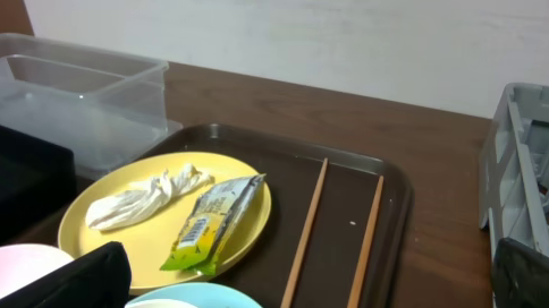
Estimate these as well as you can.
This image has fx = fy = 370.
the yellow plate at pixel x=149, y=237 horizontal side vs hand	left
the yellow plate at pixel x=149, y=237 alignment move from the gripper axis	14 cm to the left / 15 cm down
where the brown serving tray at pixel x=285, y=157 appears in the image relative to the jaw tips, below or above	above
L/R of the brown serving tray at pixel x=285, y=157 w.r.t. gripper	left
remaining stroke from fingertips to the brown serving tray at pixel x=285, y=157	33 cm
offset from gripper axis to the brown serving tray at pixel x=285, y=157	2 cm to the left / 14 cm down
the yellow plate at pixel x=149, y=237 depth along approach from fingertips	19 cm
